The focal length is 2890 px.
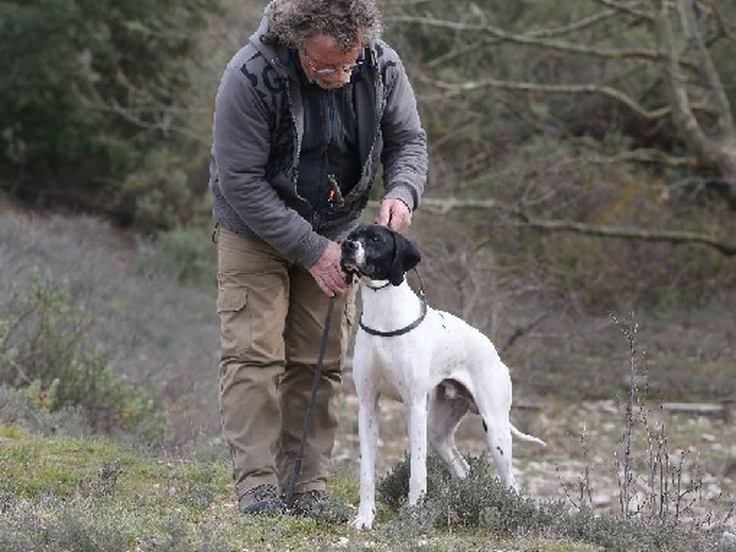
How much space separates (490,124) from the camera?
3336 centimetres

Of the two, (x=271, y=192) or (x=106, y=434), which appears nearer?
(x=271, y=192)

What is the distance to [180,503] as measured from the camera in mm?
12512

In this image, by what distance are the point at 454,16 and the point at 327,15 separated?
2339 cm

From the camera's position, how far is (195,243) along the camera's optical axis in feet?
123

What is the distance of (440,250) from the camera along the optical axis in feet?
88.4

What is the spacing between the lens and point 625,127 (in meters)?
36.3

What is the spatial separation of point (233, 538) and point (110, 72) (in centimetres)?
3325

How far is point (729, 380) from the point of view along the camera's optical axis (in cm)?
2660

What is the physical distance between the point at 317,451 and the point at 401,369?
3.91ft

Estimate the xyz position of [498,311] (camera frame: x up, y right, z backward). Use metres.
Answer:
(-0.32, 1.19, -26.37)

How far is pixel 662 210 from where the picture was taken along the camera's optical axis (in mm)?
32439

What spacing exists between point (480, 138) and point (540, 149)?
3.84ft

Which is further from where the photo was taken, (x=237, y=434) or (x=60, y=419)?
(x=60, y=419)

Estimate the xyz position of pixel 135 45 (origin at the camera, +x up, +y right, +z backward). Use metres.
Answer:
(3.44, -3.47, -43.08)

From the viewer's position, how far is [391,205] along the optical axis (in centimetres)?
1187

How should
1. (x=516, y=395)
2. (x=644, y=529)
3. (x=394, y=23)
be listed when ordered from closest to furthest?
(x=644, y=529), (x=516, y=395), (x=394, y=23)

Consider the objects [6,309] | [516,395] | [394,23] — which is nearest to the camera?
[6,309]

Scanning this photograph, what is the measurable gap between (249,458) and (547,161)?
1938 centimetres

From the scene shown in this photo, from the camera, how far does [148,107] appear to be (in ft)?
134

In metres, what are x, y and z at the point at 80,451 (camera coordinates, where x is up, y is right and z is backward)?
(-0.90, -1.48, -14.85)

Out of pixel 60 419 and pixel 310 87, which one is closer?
pixel 310 87

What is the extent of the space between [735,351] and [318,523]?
58.2 ft
